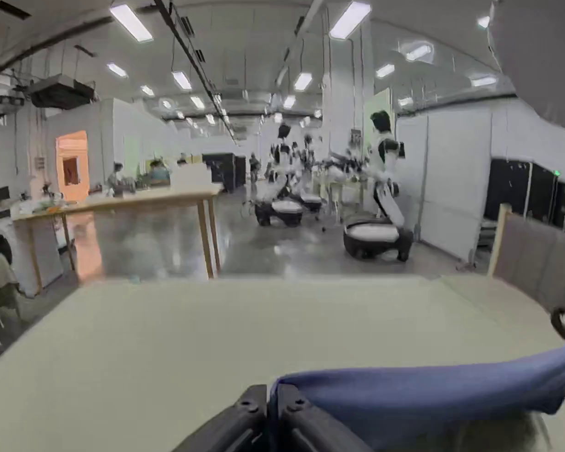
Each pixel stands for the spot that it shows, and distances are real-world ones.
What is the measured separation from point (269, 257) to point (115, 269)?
158.5 centimetres

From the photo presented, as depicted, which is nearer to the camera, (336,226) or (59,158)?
(336,226)

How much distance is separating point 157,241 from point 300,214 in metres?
2.051

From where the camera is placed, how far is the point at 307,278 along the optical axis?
1027 millimetres

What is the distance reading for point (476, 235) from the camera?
2314 millimetres

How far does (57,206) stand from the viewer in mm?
1553

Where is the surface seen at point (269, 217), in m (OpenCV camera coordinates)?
(-0.183, -0.128, 3.759)

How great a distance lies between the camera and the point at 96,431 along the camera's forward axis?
29.3 centimetres

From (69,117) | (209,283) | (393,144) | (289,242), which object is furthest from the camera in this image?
(69,117)

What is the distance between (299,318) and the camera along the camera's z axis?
73.7 centimetres

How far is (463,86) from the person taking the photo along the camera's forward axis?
21.183ft

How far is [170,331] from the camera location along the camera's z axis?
64.7cm

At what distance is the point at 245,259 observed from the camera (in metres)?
2.566

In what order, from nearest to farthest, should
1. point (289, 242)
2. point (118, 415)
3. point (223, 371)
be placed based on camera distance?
1. point (118, 415)
2. point (223, 371)
3. point (289, 242)

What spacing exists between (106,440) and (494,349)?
98.2 centimetres

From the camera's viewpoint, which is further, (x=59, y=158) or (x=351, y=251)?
(x=59, y=158)

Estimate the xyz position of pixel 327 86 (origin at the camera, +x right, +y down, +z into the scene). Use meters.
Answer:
(1.038, -3.229, 5.459)

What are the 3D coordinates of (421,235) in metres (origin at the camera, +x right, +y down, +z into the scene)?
(1.856, 0.062, 3.198)

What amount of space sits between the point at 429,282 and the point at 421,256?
1941mm

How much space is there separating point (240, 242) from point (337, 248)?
3.854ft

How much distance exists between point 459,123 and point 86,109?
25.215 feet

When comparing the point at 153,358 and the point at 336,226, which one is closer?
the point at 153,358

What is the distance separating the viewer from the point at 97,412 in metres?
0.336
